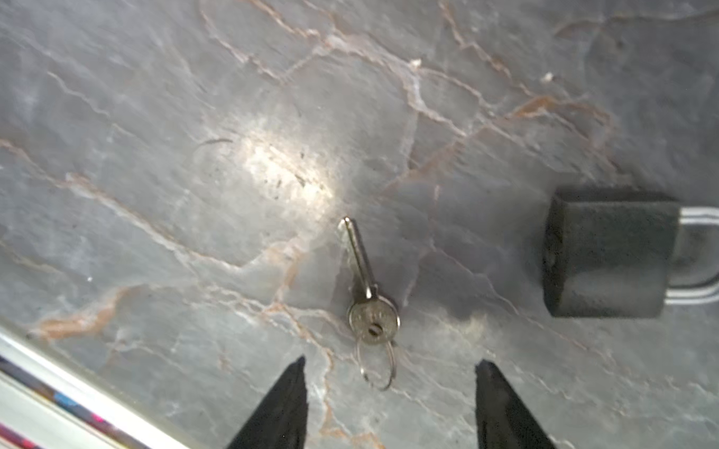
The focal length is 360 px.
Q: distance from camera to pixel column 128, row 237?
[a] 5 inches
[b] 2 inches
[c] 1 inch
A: [a]
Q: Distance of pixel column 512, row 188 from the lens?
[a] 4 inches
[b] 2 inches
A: [a]
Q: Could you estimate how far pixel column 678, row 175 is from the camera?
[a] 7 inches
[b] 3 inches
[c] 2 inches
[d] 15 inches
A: [b]
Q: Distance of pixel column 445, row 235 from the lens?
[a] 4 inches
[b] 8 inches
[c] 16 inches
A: [a]
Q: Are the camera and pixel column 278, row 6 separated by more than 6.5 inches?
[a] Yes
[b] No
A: [b]
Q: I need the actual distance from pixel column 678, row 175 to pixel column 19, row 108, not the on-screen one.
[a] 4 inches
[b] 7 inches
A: [b]
